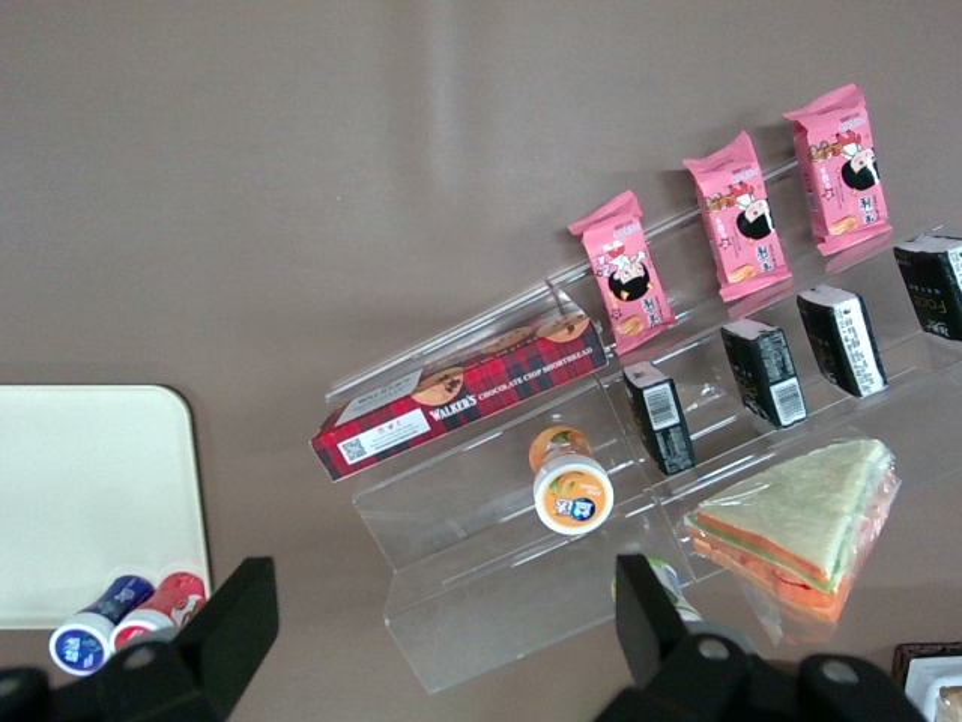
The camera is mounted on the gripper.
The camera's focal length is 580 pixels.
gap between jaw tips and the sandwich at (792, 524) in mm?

284

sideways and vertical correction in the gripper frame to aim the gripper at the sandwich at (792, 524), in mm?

right 197; down 72

